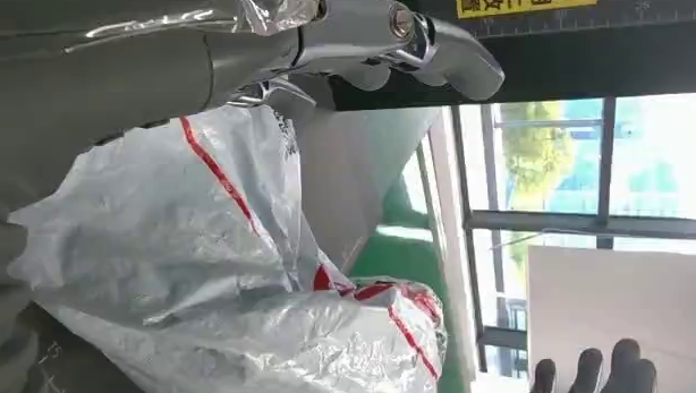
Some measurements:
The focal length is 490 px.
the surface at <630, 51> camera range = 32.3 cm
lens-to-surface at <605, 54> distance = 33.0 cm
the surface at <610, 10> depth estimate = 31.6 cm
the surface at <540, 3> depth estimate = 33.0 cm
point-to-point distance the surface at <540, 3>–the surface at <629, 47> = 6.8 cm
